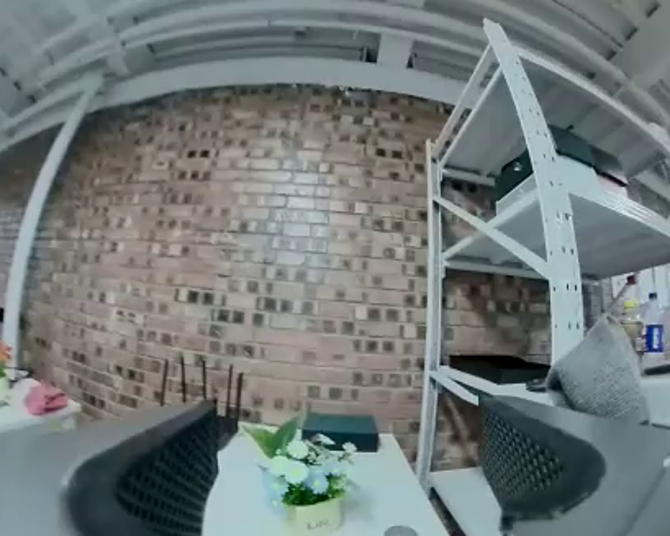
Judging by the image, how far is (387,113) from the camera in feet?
3.663

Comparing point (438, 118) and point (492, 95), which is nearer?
point (492, 95)

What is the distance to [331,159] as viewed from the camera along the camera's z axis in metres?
1.049

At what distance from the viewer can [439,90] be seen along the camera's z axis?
3.794ft

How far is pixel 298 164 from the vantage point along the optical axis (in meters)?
1.043

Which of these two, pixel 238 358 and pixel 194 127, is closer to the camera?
pixel 238 358

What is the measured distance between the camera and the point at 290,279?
92.9cm

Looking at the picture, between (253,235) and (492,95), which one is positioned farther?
(253,235)

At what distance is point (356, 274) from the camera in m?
0.932

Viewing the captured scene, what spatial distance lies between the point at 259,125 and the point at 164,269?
0.786m

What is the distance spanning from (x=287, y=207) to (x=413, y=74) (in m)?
1.085

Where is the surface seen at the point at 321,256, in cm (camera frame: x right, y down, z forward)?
(-5.1, -4.5, 94.8)

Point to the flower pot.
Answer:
(312,512)

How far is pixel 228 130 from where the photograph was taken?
3.594ft

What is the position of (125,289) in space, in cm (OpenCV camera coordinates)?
(-93.0, 8.1, 92.6)

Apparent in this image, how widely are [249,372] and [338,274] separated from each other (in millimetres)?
495

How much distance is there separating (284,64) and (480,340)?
1.730 m

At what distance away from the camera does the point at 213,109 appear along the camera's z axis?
1.134 meters
